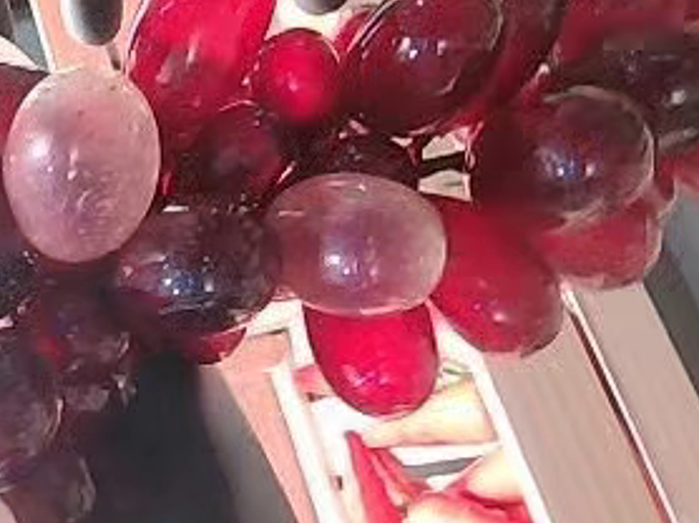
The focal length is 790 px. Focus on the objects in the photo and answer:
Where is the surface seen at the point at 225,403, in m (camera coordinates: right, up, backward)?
(-0.022, -0.026, -0.145)

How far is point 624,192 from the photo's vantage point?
4.58 inches

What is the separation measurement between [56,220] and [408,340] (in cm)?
6.0

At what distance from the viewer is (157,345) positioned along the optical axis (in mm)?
130

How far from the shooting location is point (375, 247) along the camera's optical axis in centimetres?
10.0

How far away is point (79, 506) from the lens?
0.389 ft

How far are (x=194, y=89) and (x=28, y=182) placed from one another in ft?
0.088

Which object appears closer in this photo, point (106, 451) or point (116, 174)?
point (116, 174)

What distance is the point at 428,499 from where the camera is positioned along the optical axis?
531 millimetres

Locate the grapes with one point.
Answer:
(252, 174)

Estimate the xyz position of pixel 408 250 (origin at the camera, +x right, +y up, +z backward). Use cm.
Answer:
(0.7, 0.1, -10.1)

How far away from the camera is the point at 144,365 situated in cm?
13.2

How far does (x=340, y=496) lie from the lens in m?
0.683

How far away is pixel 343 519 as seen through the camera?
2.232 feet

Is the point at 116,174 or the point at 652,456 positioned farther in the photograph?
the point at 652,456

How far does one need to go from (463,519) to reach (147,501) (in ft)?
1.327

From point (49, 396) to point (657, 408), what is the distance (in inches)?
13.79
